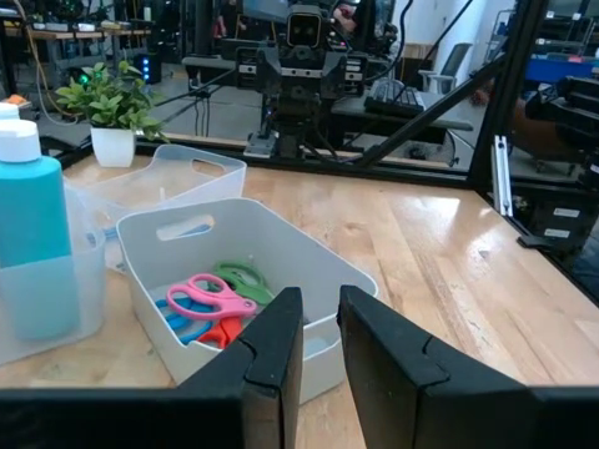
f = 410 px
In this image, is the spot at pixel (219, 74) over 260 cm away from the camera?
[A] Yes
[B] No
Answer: B
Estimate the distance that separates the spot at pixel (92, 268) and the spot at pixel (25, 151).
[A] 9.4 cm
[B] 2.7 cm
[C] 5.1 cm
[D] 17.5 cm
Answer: A
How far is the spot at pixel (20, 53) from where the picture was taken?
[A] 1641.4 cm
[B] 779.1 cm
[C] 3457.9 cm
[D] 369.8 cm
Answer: D
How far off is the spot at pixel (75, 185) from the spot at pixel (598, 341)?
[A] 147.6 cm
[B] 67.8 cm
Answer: B
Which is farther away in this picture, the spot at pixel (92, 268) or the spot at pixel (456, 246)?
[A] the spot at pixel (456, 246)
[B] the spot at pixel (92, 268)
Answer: A
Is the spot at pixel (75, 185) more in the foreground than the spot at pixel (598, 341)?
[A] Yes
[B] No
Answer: B
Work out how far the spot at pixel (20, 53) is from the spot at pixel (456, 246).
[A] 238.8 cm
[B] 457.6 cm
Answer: B
